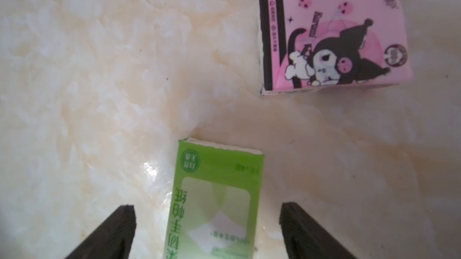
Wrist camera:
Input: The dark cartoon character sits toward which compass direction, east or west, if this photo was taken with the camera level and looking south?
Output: west
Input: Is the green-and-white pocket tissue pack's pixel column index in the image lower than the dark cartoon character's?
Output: yes
